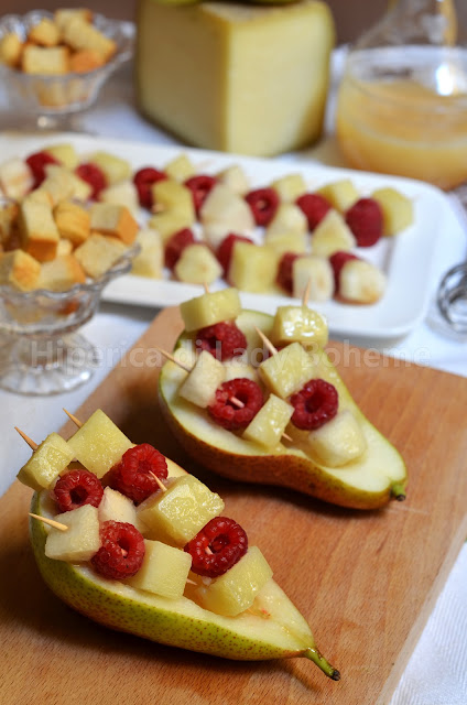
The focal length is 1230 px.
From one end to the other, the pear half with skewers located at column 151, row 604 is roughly eleven centimetres.
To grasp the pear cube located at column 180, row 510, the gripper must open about two centimetres.
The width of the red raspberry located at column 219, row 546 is two centimetres.
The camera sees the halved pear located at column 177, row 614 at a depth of thirty-six centimetres.
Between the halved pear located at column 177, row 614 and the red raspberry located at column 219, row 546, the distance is three centimetres.
